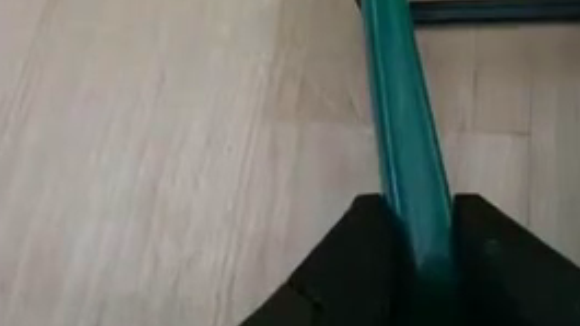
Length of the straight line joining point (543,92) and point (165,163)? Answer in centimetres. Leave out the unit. 6.5
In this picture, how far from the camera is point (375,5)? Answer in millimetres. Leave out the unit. 110
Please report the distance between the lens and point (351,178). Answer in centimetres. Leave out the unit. 11.6
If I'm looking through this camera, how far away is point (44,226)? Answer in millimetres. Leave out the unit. 124
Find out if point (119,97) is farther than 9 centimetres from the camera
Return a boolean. true
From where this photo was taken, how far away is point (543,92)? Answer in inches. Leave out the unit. 4.4
